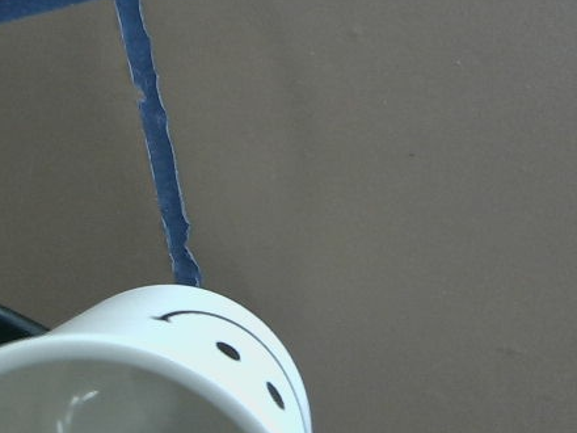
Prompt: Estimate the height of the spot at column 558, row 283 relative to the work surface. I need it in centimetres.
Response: 0.0 centimetres

